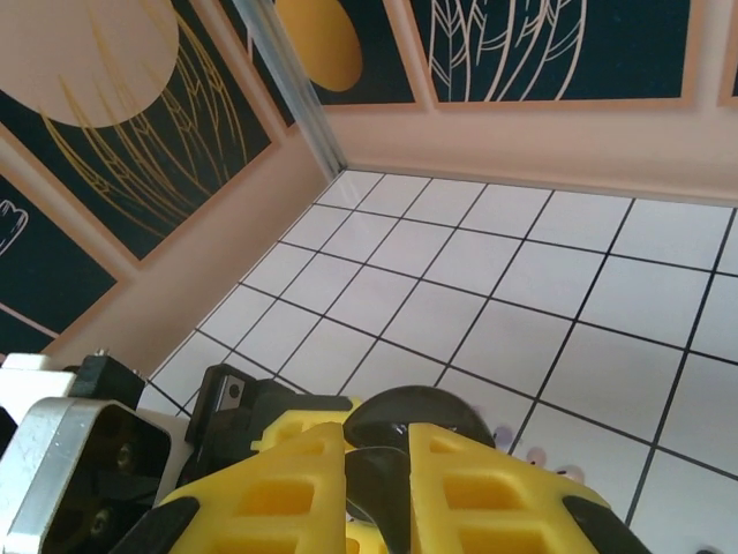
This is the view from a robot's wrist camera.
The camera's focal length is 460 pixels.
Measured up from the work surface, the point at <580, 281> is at 0 inches.
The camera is 17 inches above the work surface.
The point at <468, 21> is 9 inches above the work surface.
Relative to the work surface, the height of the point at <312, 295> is 0 inches.
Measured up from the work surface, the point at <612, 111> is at 4 inches.
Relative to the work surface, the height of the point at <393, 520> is 13 inches.
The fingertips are 13 inches off the work surface.
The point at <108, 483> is 13 inches above the work surface.
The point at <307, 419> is 11 inches above the work surface.
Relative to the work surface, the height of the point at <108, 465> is 13 inches.
